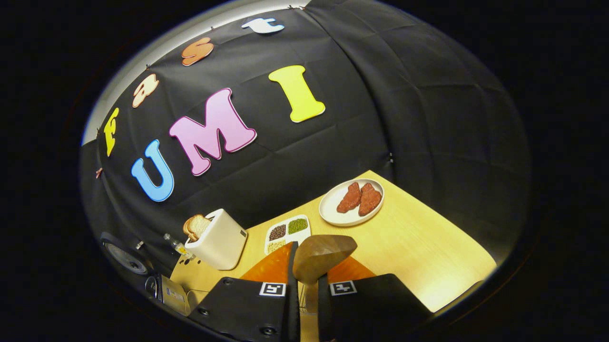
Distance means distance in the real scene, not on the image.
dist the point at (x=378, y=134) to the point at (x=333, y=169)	327 mm
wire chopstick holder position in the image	no wire chopstick holder in view
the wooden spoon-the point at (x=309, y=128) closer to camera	the wooden spoon
